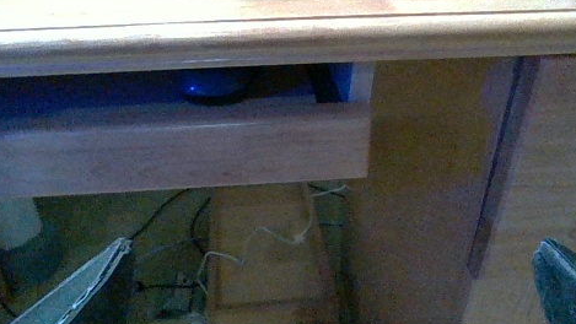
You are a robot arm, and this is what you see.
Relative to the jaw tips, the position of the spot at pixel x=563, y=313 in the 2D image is lower.
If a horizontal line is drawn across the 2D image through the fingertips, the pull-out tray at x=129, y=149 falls above it.
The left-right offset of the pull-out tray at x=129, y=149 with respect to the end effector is 0.10 m to the left.
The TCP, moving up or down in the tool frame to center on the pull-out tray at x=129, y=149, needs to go 0.07 m down.
